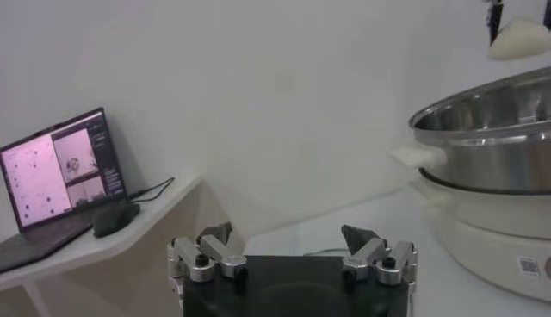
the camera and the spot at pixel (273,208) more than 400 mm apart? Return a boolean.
true
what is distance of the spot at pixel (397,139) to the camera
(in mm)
682
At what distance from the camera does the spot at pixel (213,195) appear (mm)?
767
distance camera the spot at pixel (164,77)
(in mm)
708
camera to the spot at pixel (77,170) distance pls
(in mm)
752
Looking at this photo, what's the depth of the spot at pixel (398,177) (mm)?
703
